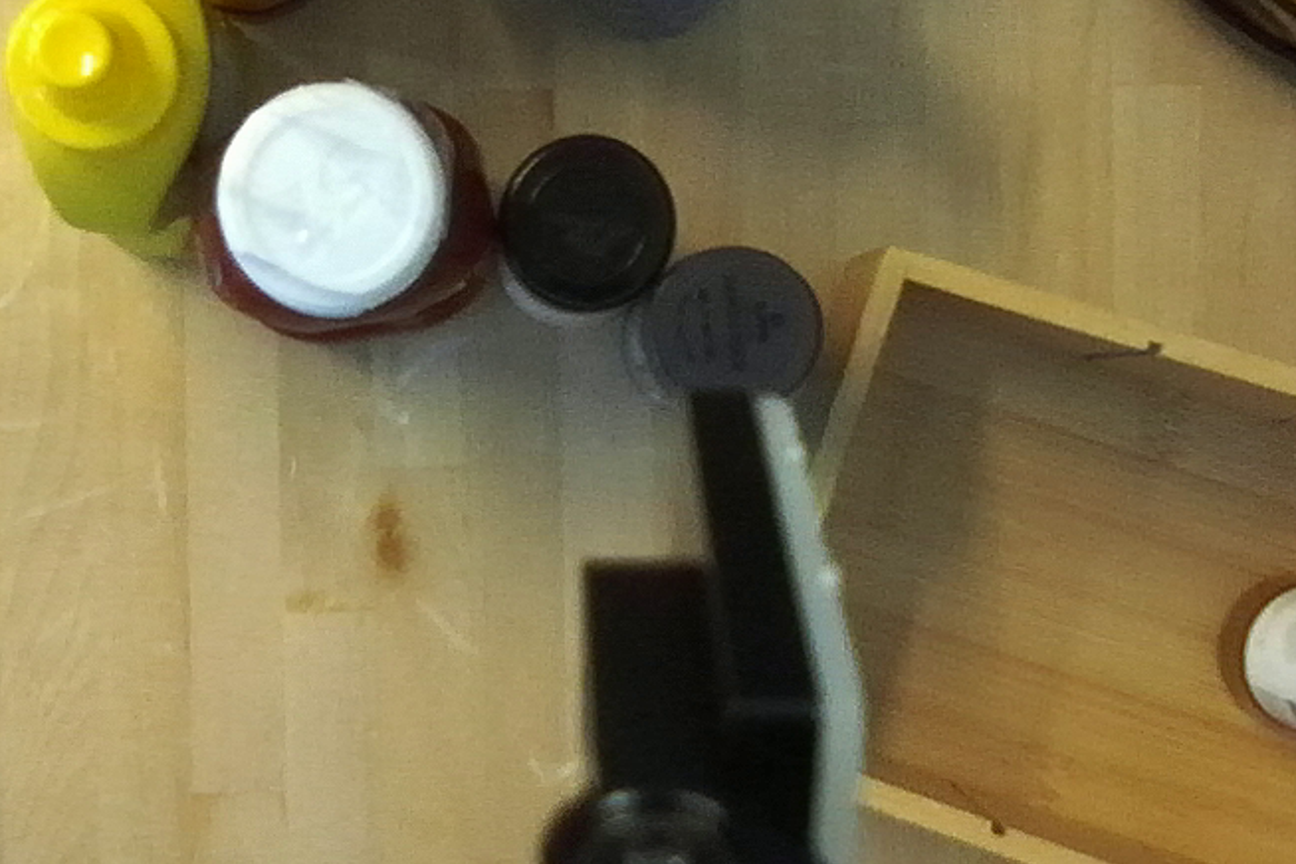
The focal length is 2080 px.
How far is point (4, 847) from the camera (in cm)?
62.5
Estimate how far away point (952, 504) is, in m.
0.621
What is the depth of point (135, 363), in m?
0.624
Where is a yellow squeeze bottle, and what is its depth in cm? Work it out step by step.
Location: (113, 32)
Edges: (9, 83), (202, 115)
Span in the image = √((202 − 9)² + (115 − 83)²) = 196 px
True span ≈ 4.5 cm
Distance = focal length × true span / span in the image = 2080 × 4.5 / 196 = 47.8 cm
